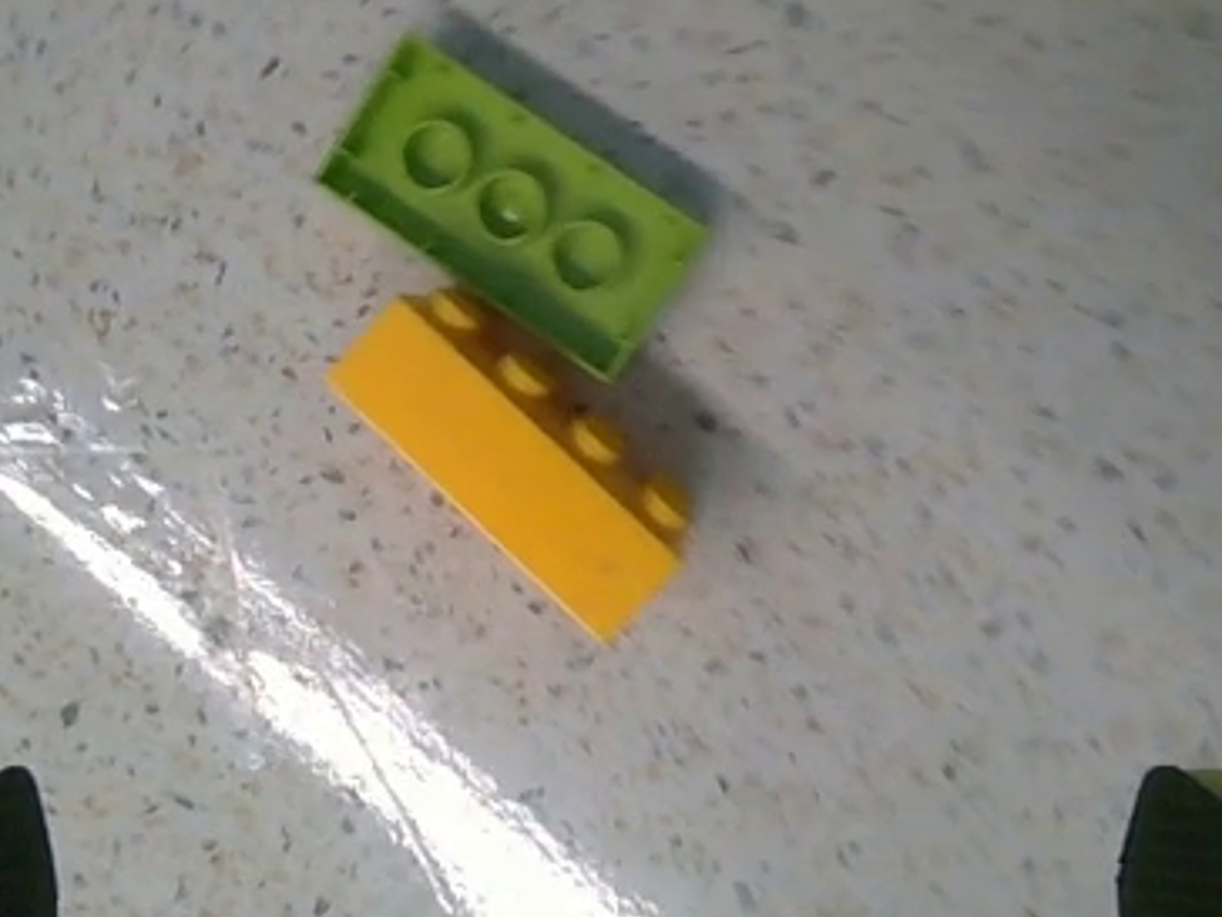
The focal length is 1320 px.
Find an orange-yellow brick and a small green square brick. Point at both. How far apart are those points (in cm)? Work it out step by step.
Orange-yellow brick: pixel (461, 394), depth ≈ 21.2 cm
Small green square brick: pixel (444, 159), depth ≈ 23.2 cm
Offset across the image ≈ 4.1 cm
Depth offset = 23.2 - 21.2 = 2.0 cm
Total distance = √(offset across the image² + depth offset²) = √(4.1² + 2.0²) = 4.6 cm
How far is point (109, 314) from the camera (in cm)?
25.2
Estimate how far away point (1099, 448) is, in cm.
23.0
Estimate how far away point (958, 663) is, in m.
0.235
